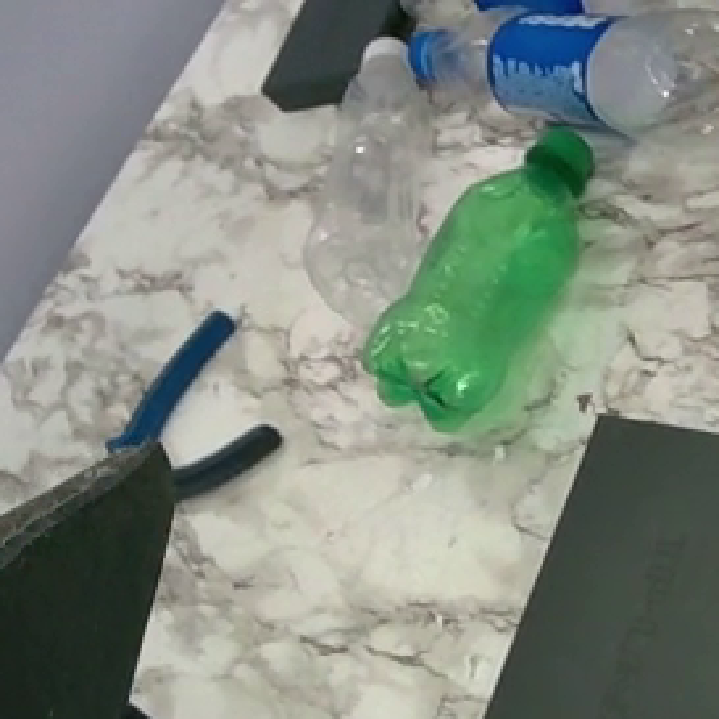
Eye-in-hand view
How broad is the green bottle at pixel (480, 288)? (Use n/a if it's out of view.)
6 cm.
